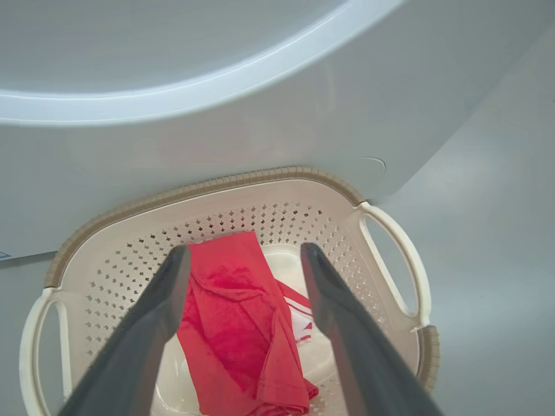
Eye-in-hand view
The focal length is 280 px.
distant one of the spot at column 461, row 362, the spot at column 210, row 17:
The spot at column 461, row 362.
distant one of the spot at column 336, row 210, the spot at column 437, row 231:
The spot at column 437, row 231.
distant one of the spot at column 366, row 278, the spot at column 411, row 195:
The spot at column 411, row 195.
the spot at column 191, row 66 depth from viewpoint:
18 cm.
